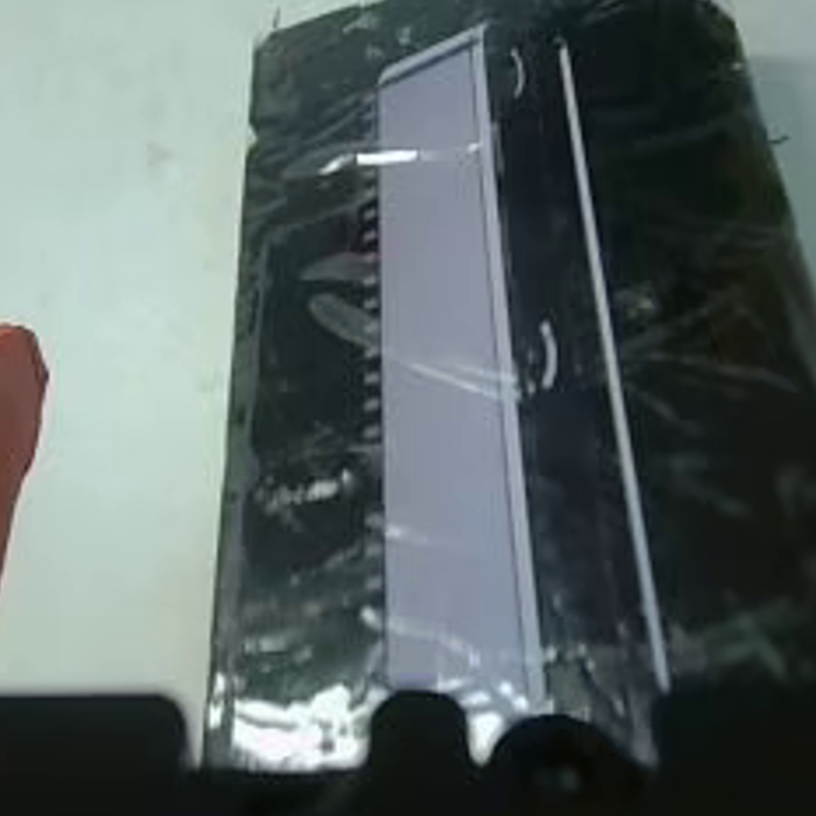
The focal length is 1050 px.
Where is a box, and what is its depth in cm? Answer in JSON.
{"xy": [537, 404], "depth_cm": 9.3}
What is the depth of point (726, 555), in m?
0.08
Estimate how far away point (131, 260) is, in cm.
15.2
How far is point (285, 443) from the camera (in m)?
0.10
